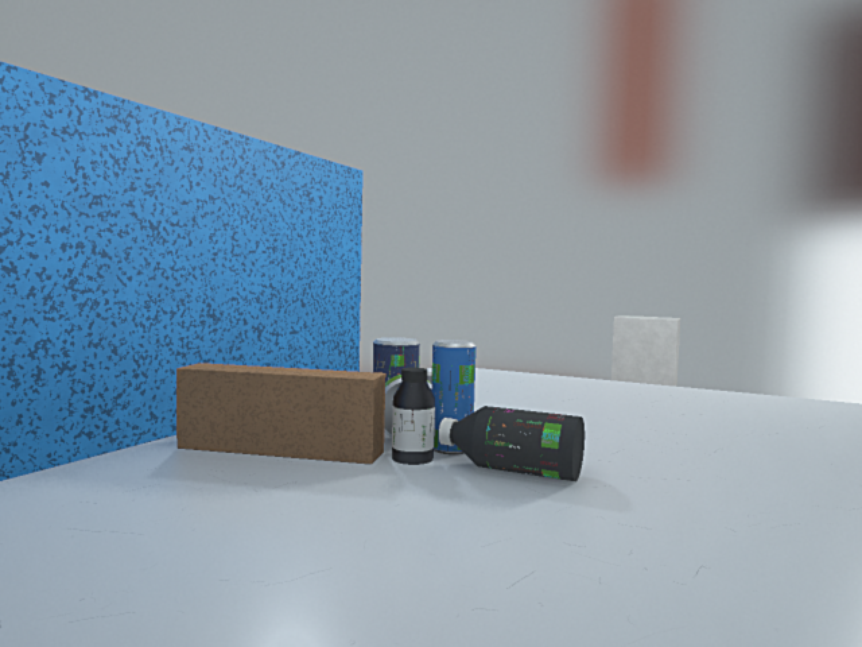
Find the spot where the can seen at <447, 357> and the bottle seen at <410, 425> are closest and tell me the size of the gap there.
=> Around 13 mm
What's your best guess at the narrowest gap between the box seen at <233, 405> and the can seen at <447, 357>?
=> Around 58 mm
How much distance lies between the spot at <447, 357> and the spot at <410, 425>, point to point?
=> Around 93 mm
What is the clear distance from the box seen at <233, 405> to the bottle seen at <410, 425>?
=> Around 14 mm
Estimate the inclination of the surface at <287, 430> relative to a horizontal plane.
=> Around 90 deg
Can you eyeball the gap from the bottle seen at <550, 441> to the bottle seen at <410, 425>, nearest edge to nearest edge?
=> Around 9 mm
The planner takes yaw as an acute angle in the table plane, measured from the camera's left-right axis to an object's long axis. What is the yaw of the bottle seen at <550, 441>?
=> Around 24 deg
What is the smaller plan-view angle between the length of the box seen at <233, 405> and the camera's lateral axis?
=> Around 11 deg
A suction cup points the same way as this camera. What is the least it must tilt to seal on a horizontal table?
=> Around 86 deg
